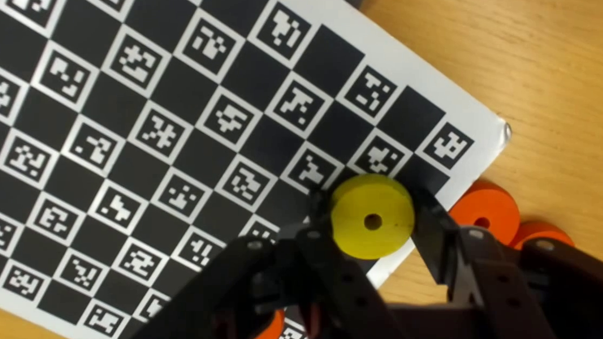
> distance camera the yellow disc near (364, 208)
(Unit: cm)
It's 16.1cm away.
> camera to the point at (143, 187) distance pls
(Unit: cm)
The point at (143, 187) sits about 16.7cm away.
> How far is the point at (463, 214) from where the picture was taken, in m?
Maybe 0.181m.
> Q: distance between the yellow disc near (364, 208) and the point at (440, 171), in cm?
About 3.6cm.
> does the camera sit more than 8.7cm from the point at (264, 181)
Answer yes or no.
yes
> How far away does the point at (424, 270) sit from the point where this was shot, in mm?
Roughly 202mm from the viewpoint.
